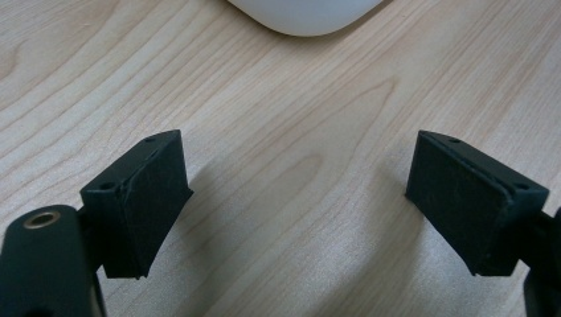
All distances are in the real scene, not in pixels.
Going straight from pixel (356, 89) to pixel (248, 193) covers 6 centimeters.
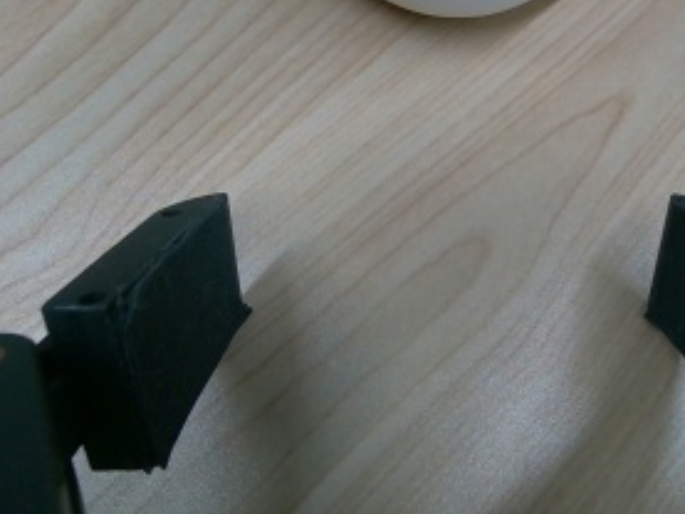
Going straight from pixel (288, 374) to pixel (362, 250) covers 3 centimeters.
